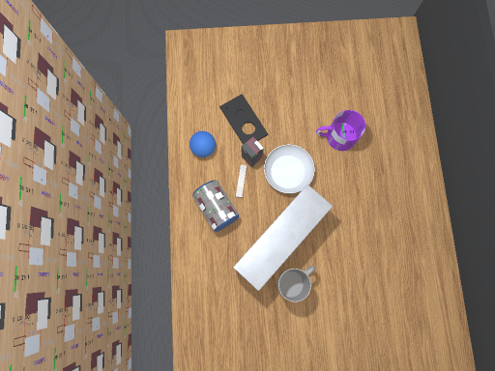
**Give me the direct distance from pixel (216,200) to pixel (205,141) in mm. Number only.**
153

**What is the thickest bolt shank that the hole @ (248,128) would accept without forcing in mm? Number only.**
36

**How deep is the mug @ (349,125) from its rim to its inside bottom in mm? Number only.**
84

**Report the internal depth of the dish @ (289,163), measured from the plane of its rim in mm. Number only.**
33

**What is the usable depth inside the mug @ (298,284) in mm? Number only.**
91

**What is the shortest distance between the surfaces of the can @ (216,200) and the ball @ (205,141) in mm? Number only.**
69

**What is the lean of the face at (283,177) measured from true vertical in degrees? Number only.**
90

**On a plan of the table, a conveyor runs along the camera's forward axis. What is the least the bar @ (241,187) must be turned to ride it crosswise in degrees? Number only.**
82

